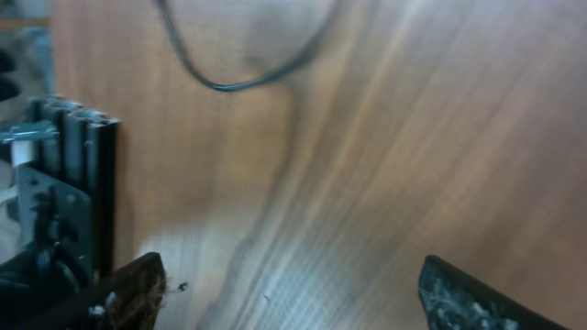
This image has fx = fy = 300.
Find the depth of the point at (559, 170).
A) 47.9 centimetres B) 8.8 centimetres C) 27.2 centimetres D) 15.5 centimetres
D)
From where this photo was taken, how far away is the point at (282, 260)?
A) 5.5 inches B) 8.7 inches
B)
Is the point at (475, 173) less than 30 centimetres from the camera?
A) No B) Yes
B)
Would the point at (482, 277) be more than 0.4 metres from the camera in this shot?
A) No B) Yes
A)
